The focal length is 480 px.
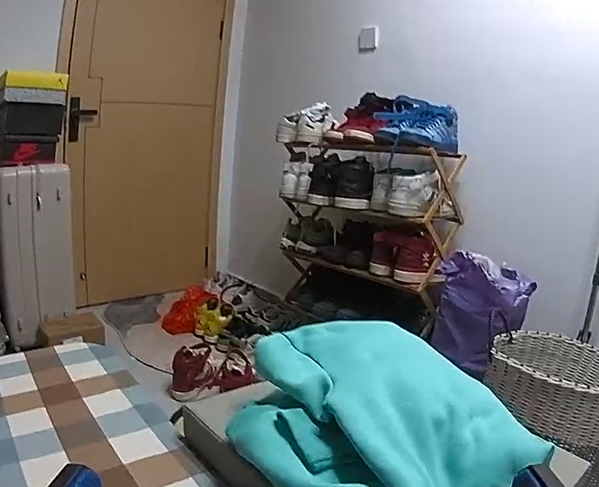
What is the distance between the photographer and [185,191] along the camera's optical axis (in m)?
2.202

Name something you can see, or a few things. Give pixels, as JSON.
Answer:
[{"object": "purple bag", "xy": [476, 300]}, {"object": "wooden door", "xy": [149, 106]}, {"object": "folded turquoise sweatshirt", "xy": [383, 433]}, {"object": "woven laundry basket", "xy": [569, 394]}, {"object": "shoe rack", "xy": [367, 207]}]

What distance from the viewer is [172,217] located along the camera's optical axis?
217.7 cm

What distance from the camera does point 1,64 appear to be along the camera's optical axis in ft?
4.860

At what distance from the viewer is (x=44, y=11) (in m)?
1.540

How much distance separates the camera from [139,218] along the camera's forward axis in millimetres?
2049

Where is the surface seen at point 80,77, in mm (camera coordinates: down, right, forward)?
(-711, -874, 1719)

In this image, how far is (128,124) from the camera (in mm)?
1923

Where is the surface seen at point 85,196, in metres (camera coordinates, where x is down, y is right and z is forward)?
(-0.223, -0.886, 1.854)

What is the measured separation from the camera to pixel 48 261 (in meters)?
1.375

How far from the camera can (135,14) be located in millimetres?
1814
